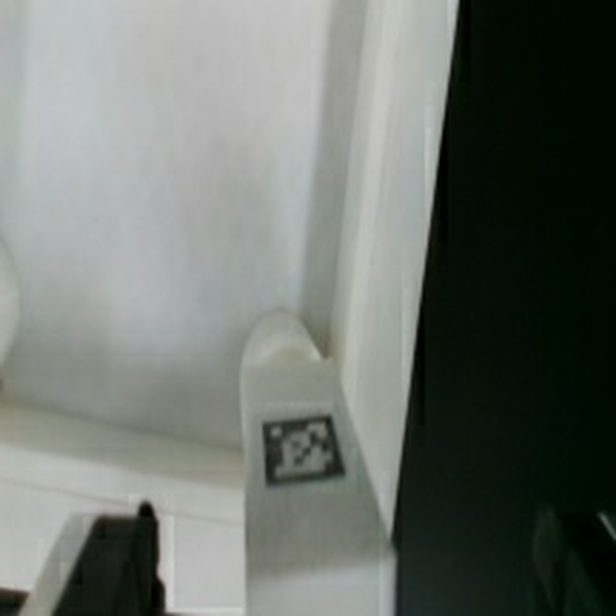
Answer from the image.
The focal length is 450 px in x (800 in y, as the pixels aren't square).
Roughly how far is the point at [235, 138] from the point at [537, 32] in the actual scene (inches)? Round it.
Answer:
About 5in.
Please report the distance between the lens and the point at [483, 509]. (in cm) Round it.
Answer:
About 21cm.
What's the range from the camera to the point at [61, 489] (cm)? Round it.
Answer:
About 15cm.
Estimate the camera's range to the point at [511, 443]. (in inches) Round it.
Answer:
About 8in.
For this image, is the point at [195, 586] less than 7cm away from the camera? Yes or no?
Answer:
No.
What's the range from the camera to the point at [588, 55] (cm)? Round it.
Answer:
About 20cm.
